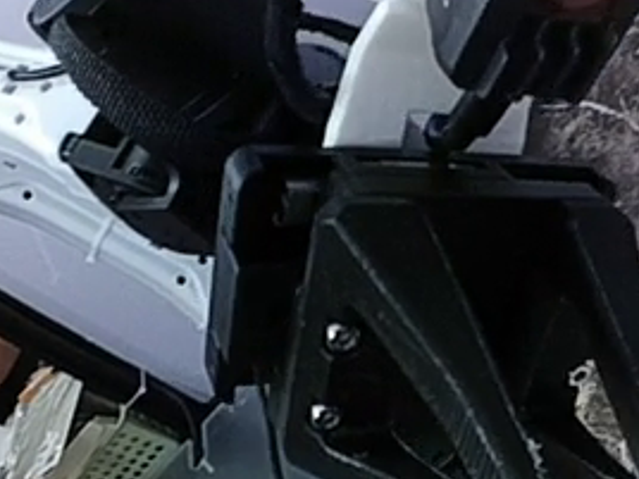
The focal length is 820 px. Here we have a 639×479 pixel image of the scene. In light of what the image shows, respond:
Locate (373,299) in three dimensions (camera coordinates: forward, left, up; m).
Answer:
(0.156, -0.010, -0.011)

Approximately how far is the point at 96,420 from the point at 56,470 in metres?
0.08

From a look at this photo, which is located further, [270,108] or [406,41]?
[270,108]

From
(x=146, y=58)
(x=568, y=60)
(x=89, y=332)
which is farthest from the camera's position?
(x=89, y=332)

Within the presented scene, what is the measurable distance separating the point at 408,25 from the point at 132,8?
80 mm

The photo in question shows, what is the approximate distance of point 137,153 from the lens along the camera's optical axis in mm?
293

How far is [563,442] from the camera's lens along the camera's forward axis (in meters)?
0.18

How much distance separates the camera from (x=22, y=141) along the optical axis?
0.34 metres

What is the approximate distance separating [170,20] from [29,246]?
56.0 cm

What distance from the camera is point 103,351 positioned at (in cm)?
78.7

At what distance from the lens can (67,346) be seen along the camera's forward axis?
2.507 ft

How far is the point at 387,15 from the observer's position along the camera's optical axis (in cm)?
17.2

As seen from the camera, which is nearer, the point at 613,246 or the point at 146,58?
the point at 613,246

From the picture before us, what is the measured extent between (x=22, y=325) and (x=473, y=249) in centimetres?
65.3

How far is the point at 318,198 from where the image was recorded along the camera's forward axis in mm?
179

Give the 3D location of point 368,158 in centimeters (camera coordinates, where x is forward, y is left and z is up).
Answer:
(18.7, -1.1, 1.9)

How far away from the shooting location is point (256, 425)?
728 mm

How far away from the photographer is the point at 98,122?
0.31 meters

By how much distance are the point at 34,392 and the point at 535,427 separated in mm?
858

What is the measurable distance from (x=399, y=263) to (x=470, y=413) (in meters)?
0.03

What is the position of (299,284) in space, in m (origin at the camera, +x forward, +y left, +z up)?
(0.183, 0.005, -0.010)

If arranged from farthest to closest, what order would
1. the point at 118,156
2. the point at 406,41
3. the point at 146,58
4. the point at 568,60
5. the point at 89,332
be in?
the point at 89,332 > the point at 118,156 > the point at 146,58 > the point at 406,41 > the point at 568,60
